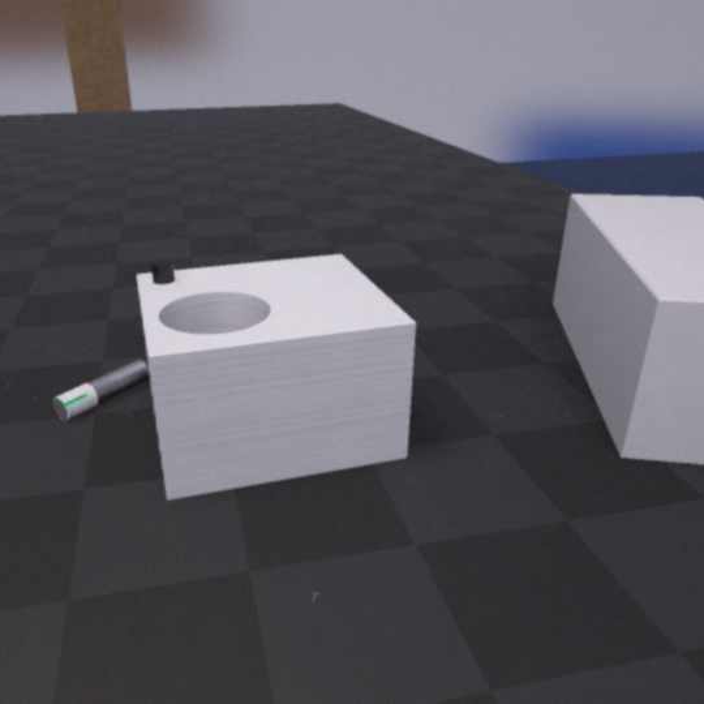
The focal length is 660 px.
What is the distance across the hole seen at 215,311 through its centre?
4 centimetres

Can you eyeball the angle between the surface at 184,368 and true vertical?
0 degrees

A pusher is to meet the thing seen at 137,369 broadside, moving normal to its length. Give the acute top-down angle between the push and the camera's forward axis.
57 degrees

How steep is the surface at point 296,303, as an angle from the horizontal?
0 degrees

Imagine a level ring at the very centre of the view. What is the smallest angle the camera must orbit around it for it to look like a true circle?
64 degrees

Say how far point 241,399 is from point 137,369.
10 centimetres

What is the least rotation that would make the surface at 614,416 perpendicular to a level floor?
0 degrees

